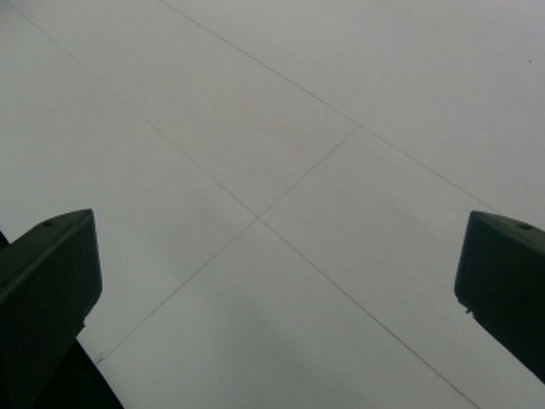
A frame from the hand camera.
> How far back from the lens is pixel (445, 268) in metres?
0.196 metres
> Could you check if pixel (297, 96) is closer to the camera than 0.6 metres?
yes
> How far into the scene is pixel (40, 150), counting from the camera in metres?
0.232 metres
